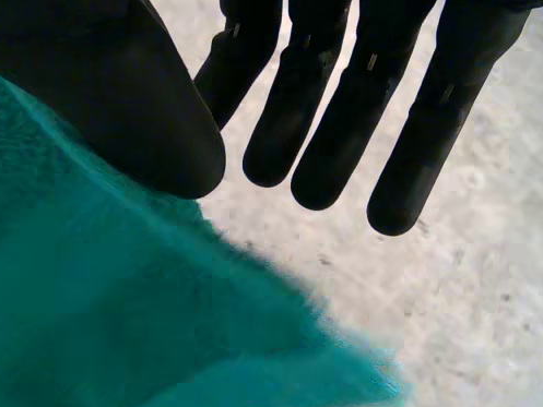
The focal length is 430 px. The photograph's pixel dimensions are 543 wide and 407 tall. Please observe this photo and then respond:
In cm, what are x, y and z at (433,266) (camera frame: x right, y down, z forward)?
(24.0, 9.5, 64.1)

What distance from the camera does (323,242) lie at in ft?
1.983

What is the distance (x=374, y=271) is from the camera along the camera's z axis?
0.612 m

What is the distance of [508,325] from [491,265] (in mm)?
92

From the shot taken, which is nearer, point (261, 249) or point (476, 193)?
point (261, 249)

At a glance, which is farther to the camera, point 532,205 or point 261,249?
point 532,205

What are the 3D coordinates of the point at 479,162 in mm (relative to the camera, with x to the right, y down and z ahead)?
(352, -70, 739)

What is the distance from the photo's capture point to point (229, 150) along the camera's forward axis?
0.614m

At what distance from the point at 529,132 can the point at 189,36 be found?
62.3 cm

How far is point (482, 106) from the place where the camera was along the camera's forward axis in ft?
2.582

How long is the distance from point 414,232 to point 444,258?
5.9 cm

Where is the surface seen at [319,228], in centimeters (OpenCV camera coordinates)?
(6.8, 3.6, 61.1)

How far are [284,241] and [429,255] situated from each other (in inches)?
9.00

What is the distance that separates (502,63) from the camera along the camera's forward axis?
0.839 meters

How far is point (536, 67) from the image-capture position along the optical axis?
86.7 centimetres

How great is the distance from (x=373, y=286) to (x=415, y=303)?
69 millimetres

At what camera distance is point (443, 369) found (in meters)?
0.590

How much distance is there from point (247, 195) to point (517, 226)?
45.6cm

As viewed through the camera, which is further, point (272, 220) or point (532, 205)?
point (532, 205)

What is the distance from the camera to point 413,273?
628mm

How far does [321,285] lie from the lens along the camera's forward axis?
58.2 cm
